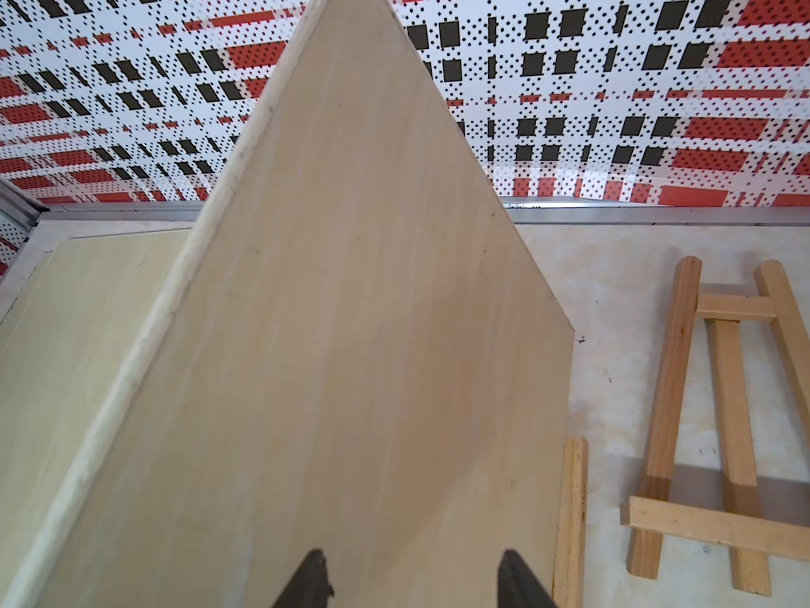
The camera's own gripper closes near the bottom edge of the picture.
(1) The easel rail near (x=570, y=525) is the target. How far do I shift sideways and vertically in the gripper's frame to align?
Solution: Right 121 mm / down 157 mm.
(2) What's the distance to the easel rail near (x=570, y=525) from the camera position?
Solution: 302 mm.
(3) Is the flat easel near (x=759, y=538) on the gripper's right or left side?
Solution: Right.
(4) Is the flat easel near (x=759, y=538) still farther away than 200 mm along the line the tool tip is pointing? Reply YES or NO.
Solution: NO.
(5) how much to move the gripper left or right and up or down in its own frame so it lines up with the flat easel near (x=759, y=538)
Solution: Right 246 mm / down 149 mm.
